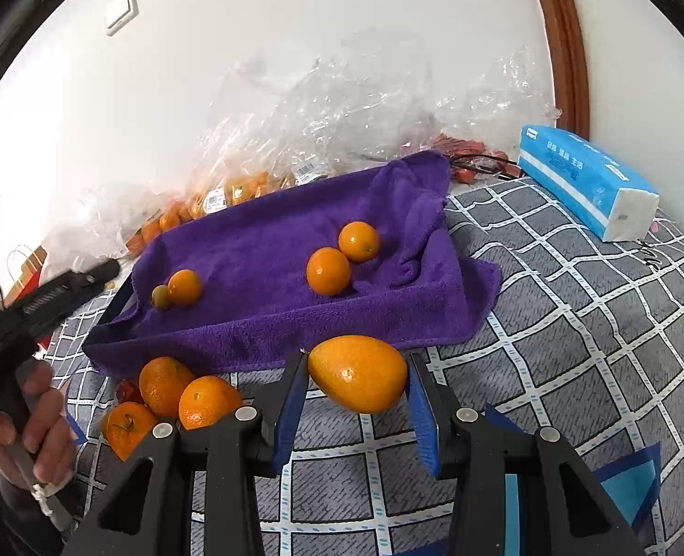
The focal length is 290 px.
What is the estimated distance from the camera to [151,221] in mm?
406

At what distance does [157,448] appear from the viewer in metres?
0.055

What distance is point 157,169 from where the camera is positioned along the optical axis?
46.0 centimetres

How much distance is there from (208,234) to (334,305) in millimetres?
255

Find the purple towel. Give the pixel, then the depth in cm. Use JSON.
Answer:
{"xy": [277, 251], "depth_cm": 27.4}

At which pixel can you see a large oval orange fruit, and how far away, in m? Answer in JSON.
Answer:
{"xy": [357, 373], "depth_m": 0.099}

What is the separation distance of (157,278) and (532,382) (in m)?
0.372

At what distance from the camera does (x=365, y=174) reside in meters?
0.296

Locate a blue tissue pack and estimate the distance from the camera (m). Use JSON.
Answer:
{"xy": [587, 181], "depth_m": 0.165}

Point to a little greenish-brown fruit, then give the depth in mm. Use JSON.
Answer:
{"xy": [160, 297], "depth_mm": 237}

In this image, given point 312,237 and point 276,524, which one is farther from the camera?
point 312,237

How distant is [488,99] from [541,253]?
28.2 cm

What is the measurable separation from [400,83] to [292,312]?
267 mm

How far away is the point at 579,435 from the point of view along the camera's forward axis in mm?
82

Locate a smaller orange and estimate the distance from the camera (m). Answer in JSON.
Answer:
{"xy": [185, 288], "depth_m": 0.229}

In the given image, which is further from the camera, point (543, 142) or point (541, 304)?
point (543, 142)

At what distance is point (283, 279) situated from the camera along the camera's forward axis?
0.766 feet

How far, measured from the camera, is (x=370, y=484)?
10.2cm

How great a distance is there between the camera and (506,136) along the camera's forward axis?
0.329 m

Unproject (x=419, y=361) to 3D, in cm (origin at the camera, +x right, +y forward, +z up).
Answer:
(3.0, 10.3, -3.2)

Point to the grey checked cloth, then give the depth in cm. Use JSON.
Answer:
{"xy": [583, 325], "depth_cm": 11.2}

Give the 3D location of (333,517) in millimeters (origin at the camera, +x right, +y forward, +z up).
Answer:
(-5, 92, -104)

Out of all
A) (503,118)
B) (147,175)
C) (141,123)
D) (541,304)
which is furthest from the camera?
(147,175)
